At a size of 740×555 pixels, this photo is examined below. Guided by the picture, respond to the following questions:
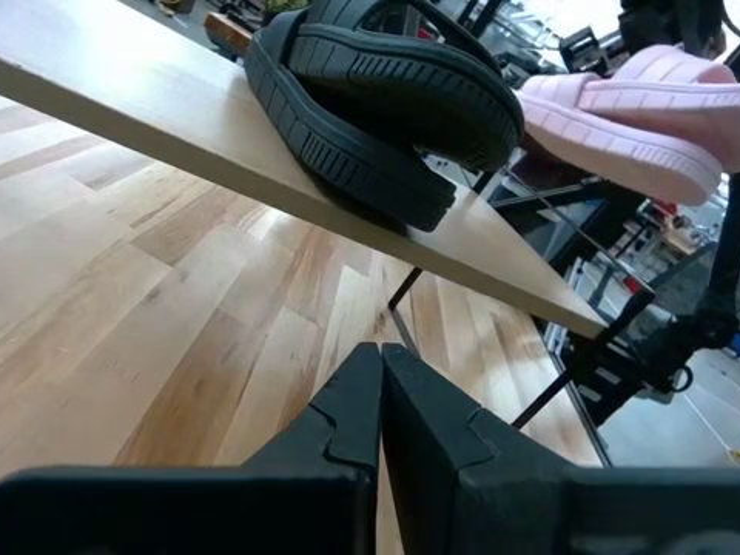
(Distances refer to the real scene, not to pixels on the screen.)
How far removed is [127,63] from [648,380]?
0.875 meters

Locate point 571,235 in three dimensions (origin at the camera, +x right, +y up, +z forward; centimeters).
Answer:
(29.2, 6.2, 74.4)

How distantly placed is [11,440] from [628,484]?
25.8 cm

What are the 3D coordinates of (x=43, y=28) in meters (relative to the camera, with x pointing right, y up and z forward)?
(-0.136, 0.104, 0.199)

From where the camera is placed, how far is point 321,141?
0.722 feet

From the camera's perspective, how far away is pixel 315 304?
459 mm

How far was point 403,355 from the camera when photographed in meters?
0.097

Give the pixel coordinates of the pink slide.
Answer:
(663, 111)

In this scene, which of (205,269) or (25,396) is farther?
(205,269)

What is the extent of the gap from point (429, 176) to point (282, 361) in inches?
7.88

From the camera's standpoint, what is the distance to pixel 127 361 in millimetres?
284

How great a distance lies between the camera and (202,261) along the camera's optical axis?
1.350 feet

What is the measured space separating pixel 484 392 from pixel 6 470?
40.7 centimetres

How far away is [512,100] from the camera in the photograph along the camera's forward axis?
19.6cm

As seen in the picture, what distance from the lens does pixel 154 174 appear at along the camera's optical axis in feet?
1.587

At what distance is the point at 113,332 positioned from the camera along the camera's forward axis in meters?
0.295

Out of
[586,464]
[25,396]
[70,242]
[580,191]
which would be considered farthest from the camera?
[580,191]

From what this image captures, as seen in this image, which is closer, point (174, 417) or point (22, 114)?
point (174, 417)
